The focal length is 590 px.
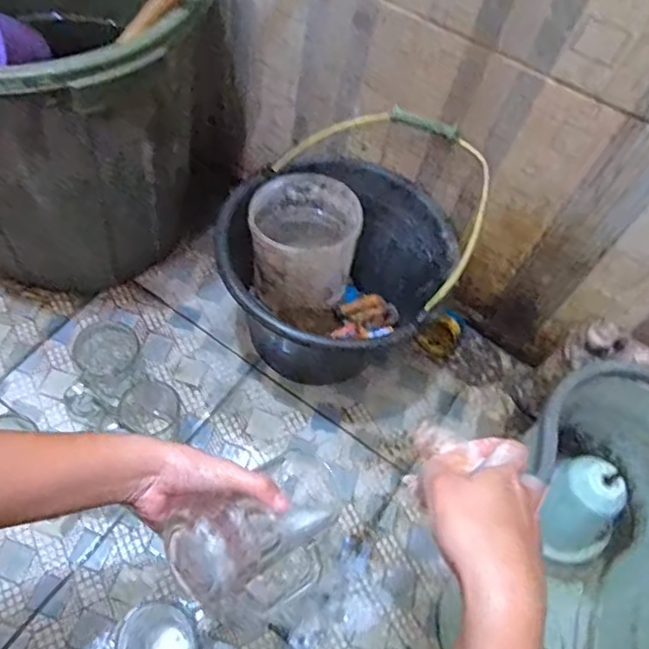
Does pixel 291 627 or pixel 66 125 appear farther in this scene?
pixel 291 627

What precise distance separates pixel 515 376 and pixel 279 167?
0.443m

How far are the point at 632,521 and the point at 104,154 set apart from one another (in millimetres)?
755

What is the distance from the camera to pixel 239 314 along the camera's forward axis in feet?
2.816

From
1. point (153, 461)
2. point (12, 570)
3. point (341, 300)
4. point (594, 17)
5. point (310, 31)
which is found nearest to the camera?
point (153, 461)

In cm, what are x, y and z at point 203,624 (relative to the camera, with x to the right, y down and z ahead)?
(-13.4, 32.8, 63.0)

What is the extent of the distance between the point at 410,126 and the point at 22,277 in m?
0.562

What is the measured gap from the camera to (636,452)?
2.550 ft

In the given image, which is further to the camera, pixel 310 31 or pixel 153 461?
pixel 310 31

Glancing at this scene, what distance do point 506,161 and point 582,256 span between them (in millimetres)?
143

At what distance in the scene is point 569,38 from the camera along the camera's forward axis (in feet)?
1.848

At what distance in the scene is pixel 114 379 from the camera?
68.5 centimetres

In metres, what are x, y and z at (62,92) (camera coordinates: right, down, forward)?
(-0.240, -0.211, 0.526)

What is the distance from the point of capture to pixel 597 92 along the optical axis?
583 millimetres

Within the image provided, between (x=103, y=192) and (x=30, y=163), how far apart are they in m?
0.097

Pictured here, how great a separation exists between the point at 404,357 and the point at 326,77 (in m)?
0.385

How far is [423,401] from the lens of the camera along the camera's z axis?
841mm

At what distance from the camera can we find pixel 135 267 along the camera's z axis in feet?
2.744

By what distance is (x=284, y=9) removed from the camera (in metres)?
0.700

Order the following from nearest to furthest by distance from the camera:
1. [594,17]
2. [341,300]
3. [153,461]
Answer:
1. [153,461]
2. [594,17]
3. [341,300]

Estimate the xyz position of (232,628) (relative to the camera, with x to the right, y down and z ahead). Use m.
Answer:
(-0.104, 0.336, 0.639)

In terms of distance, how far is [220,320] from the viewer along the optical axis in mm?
848

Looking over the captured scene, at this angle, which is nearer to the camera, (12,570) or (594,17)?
(594,17)
